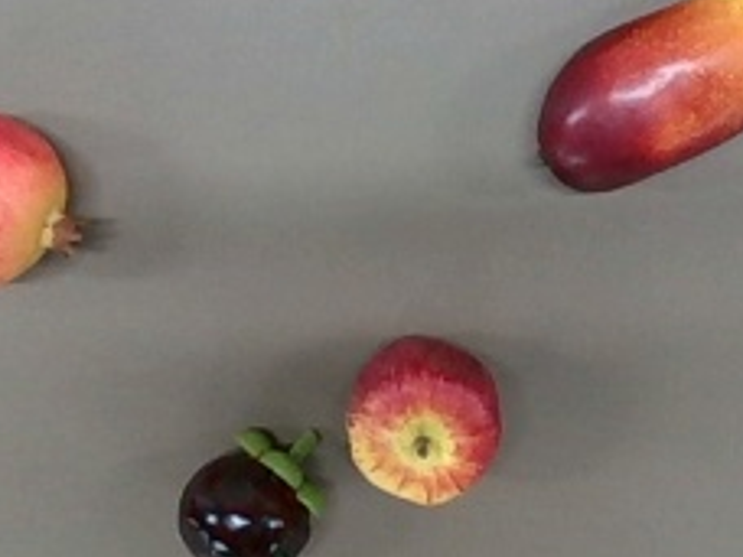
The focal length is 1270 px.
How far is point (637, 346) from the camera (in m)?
0.60
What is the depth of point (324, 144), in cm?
58.5
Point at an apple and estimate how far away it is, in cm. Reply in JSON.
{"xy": [425, 421], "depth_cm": 54.6}
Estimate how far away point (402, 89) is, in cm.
58.0
